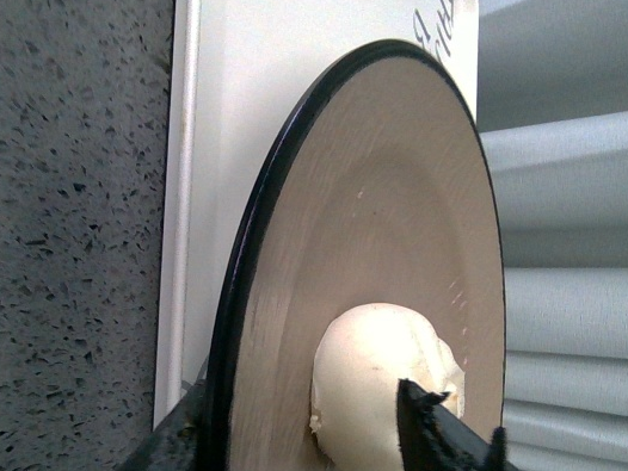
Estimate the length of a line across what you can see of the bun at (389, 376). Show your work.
True size ≈ 4.9 cm
Edge pixels: (323, 451), (432, 328)
Size in pixels = √((432 - 323)² + (451 - 328)²) = 164 px
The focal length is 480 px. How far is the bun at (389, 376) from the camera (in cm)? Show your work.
Depth = focal length × true size / size in pixels = 480 × 4.9 / 164 = 14.3 cm
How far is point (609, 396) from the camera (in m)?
0.315
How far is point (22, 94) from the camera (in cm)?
10.4
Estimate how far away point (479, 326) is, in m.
0.249
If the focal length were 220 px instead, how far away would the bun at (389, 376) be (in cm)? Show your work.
Depth = focal length × true size / size in pixels = 220 × 4.9 / 164 = 6.6 cm
